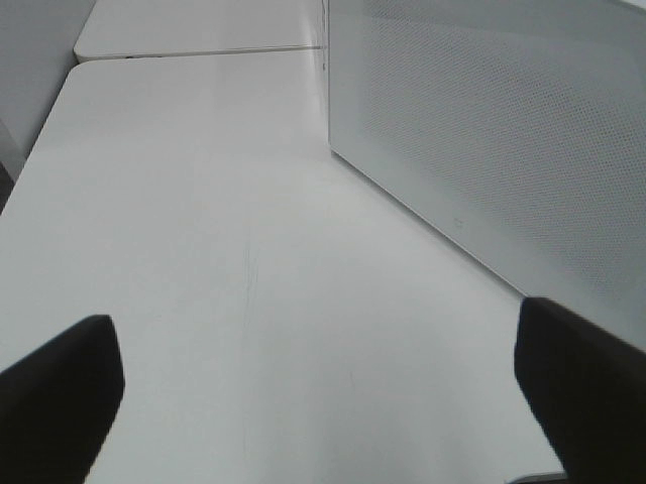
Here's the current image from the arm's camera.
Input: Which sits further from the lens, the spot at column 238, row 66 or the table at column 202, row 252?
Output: the spot at column 238, row 66
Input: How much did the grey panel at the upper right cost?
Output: I can't tell its cost from the photo.
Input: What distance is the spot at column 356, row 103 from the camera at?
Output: 18.4 inches
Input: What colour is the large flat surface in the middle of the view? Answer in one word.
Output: White
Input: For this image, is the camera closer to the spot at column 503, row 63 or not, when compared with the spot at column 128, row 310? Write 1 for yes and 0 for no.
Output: 1
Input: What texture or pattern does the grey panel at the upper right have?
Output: Fine, tiny dots
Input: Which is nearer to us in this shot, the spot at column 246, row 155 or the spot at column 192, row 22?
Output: the spot at column 246, row 155
